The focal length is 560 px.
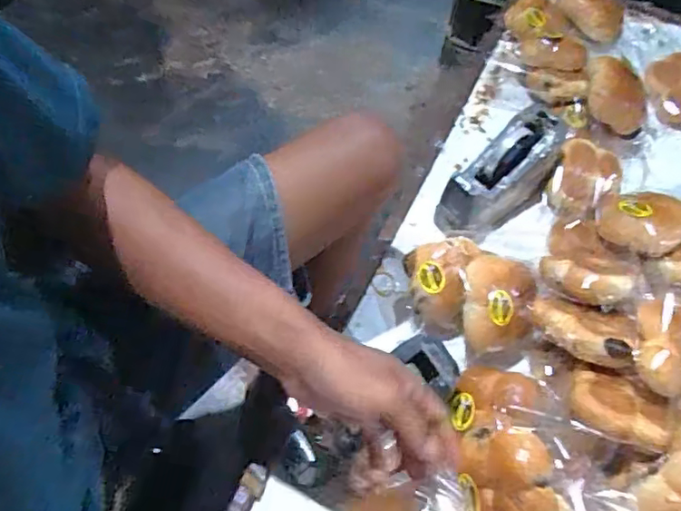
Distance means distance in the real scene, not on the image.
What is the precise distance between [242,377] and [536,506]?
493mm

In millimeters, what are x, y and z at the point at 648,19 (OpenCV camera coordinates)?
(542, -414, 942)

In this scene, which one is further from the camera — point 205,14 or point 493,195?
point 205,14

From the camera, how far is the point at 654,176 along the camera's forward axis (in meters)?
0.84

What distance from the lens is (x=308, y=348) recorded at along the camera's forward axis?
0.40 meters

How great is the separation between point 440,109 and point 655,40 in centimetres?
39.1

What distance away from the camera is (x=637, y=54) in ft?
3.04

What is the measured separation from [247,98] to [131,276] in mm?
797

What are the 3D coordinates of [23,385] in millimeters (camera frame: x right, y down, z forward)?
(-246, 100, 451)

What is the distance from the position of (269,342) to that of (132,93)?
3.067ft

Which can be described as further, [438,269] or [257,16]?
[257,16]

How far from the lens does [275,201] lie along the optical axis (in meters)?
0.52

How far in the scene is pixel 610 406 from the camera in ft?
1.86

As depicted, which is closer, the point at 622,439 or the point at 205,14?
the point at 622,439

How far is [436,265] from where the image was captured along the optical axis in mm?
674

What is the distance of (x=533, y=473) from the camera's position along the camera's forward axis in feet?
1.73

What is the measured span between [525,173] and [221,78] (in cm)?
71.3

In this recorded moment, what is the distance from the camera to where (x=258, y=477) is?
0.64m

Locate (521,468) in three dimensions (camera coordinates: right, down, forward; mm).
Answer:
(171, 200, 532)

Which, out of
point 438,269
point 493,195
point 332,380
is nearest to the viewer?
point 332,380

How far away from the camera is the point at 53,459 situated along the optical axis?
454 mm

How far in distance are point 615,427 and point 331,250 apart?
1.102 feet

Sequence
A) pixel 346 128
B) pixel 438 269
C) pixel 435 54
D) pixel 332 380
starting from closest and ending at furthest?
pixel 332 380 < pixel 346 128 < pixel 438 269 < pixel 435 54
